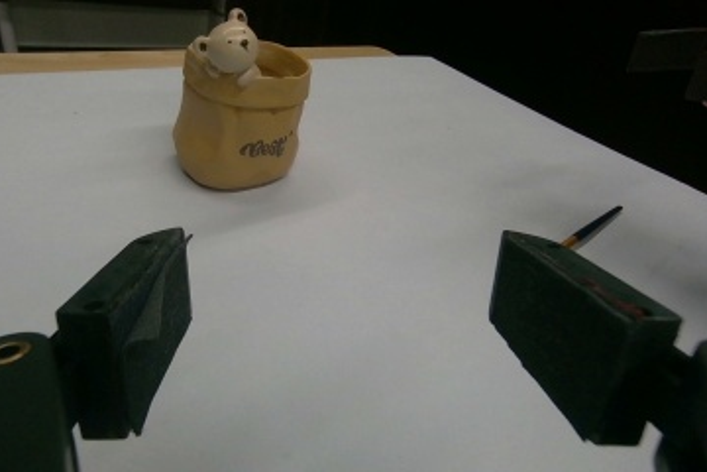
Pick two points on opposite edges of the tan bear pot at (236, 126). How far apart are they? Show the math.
Real size ≈ 7.4 cm
Edge pixels: (181, 105), (297, 124)
Apparent size = √((297 − 181)² + (124 − 105)²) = 118 px
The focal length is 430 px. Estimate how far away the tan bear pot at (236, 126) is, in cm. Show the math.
Distance = focal length × real size / apparent size = 430 × 7.4 / 118 = 27.0 cm
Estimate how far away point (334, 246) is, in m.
0.26
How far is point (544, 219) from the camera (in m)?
0.35
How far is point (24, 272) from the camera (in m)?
0.20
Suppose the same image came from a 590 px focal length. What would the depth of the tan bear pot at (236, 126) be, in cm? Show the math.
Distance = focal length × real size / apparent size = 590 × 7.4 / 118 = 37.0 cm
